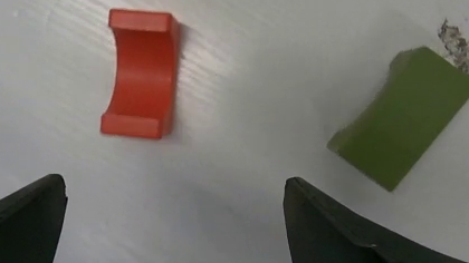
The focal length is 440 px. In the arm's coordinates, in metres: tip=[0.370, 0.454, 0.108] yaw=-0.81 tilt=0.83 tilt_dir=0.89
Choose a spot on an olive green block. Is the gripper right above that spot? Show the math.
Olive green block: at (423, 94)
Where the gripper would land: (201, 158)
Offset right in the picture ≈ 0.100 m
Offset up in the picture ≈ 0.034 m
Picture right, in the arm's axes = (cos(yaw), sin(yaw)) = (cos(-0.81), sin(-0.81)) = (0.689, -0.724)
Picture up, in the arm's axes = (-sin(yaw), cos(yaw)) = (0.724, 0.689)
Move = offset right × picture right + offset up × picture up = 0.100 × (0.689, -0.724) + 0.034 × (0.724, 0.689) = (0.094, -0.049) m
Goal = tip + move = (0.370, 0.454) + (0.094, -0.049) = (0.464, 0.405) m
Length of the move = √(0.094² + (-0.049)²) = 0.106 m
Lined up (within 0.02 m)? 0.106 ≥ 0.02, so no
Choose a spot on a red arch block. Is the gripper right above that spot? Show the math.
Red arch block: at (141, 108)
Where the gripper would land: (201, 158)
Offset right in the picture ≈ -0.028 m
Offset up in the picture ≈ 0.027 m
Picture right, in the arm's axes = (cos(yaw), sin(yaw)) = (cos(-0.81), sin(-0.81)) = (0.689, -0.724)
Picture up, in the arm's axes = (-sin(yaw), cos(yaw)) = (0.724, 0.689)
Move = offset right × picture right + offset up × picture up = -0.028 × (0.689, -0.724) + 0.027 × (0.724, 0.689) = (0.000, 0.039) m
Goal = tip + move = (0.370, 0.454) + (0.000, 0.039) = (0.370, 0.493) m
Length of the move = √(0.000² + 0.039²) = 0.039 m
Lined up (within 0.02 m)? 0.039 ≥ 0.02, so no
